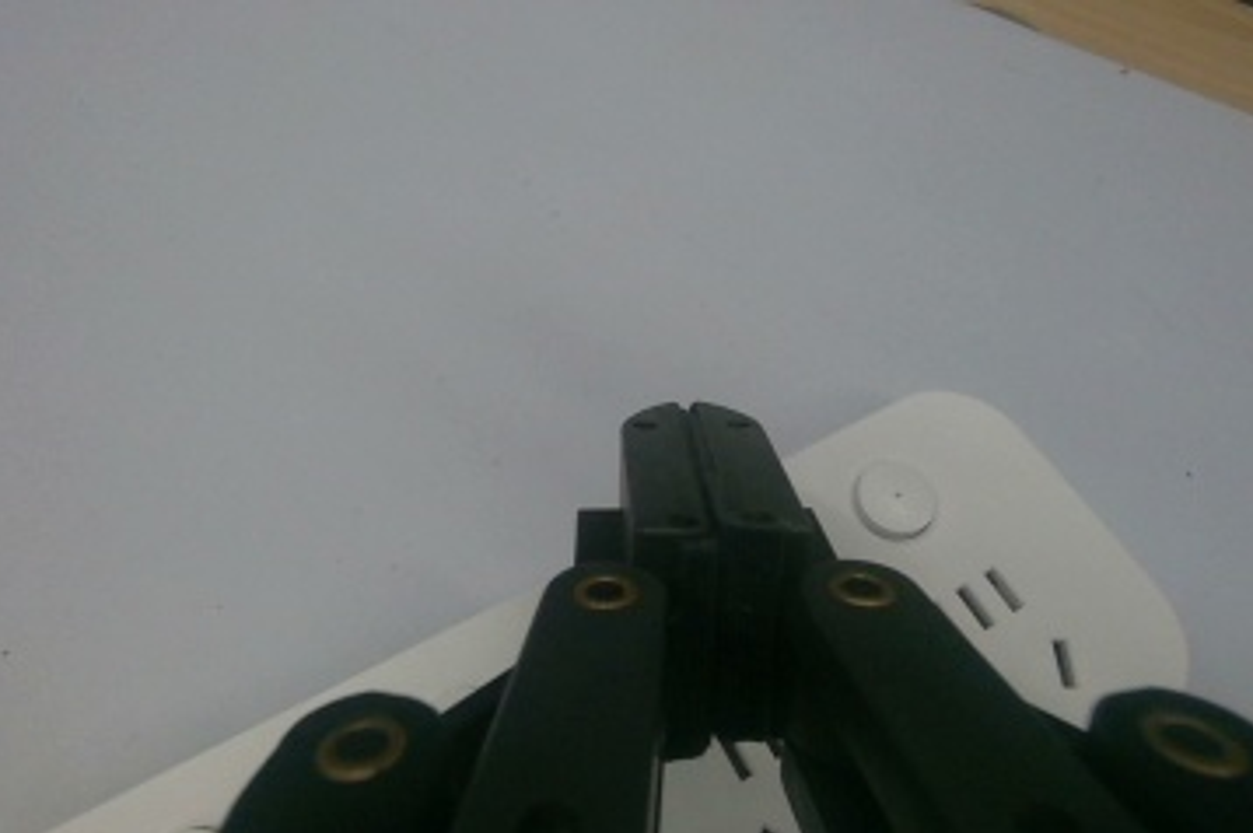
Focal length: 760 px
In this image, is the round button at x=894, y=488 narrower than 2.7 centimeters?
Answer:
Yes.
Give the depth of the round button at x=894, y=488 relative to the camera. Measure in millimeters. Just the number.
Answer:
138
